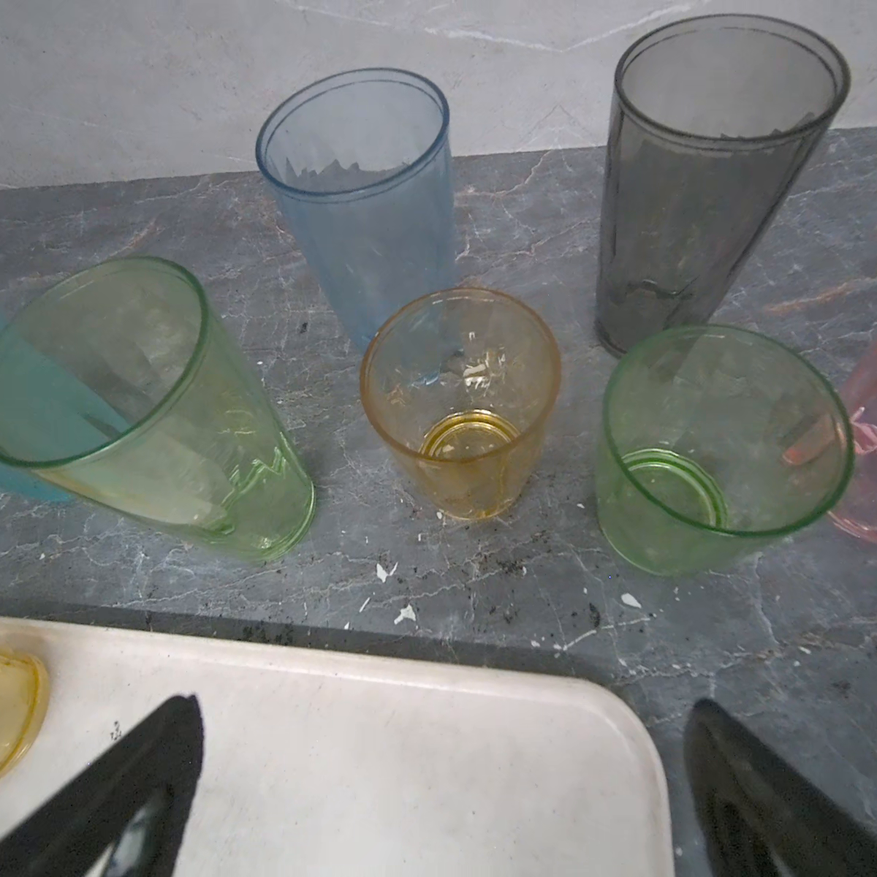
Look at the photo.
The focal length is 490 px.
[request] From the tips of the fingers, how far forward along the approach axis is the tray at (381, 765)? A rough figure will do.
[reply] 7 centimetres.
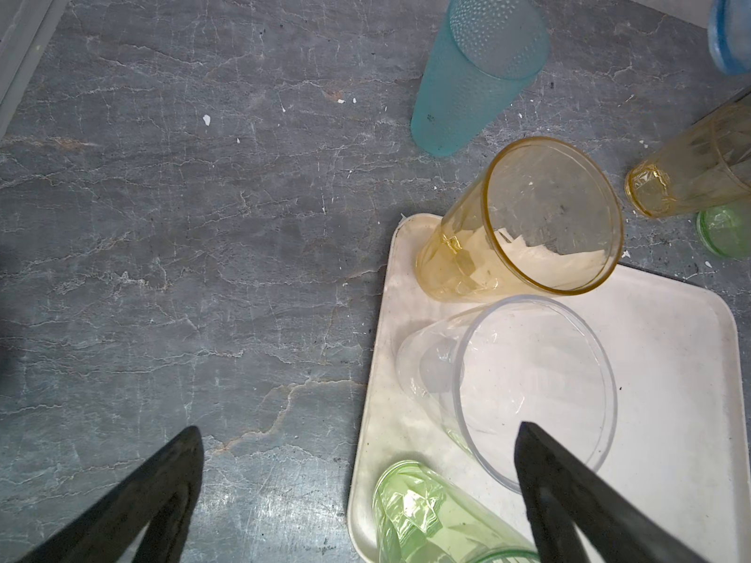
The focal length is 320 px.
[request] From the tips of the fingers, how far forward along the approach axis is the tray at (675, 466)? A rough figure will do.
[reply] 13 centimetres.
